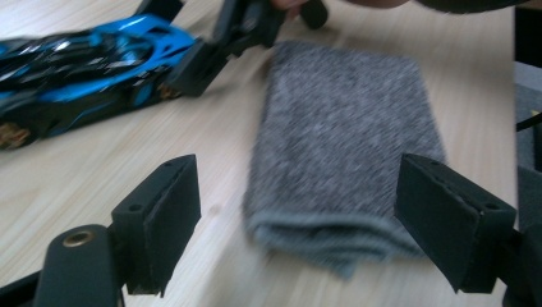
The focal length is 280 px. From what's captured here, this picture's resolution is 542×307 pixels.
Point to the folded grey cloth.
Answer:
(349,147)

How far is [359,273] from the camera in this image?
0.138 metres

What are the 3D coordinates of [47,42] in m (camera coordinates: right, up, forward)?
(-0.129, 0.064, 0.159)

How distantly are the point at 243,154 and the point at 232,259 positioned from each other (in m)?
0.062

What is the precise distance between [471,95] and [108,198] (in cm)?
26.7

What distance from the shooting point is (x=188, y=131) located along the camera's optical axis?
17.7cm

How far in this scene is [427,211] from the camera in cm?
8.1

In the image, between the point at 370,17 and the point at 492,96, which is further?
the point at 370,17

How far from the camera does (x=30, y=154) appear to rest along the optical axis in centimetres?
15.8

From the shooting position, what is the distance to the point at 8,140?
14.9 cm

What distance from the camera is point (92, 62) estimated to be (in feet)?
0.532

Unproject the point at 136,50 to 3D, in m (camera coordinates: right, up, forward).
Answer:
(-0.087, 0.066, 0.178)

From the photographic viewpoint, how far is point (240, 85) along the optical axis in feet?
0.669

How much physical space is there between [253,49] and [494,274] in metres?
0.210

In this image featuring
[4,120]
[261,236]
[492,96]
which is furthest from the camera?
[492,96]

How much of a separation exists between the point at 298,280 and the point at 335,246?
0.025 metres

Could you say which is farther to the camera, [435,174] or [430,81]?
[430,81]

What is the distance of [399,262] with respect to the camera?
142mm
